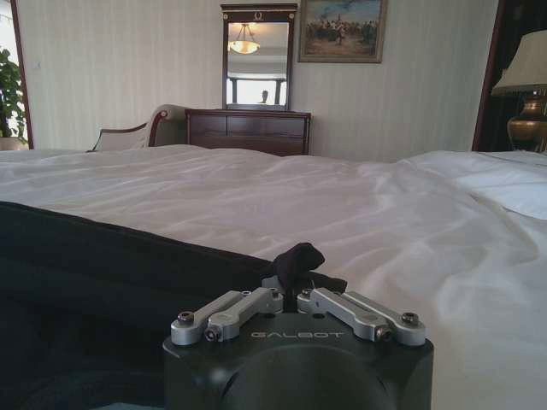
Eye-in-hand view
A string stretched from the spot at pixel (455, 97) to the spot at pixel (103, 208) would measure 3.50 metres.
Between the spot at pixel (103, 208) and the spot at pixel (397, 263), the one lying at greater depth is the spot at pixel (103, 208).
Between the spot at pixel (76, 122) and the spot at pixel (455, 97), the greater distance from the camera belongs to the spot at pixel (76, 122).
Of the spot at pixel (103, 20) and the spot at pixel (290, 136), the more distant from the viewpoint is the spot at pixel (103, 20).
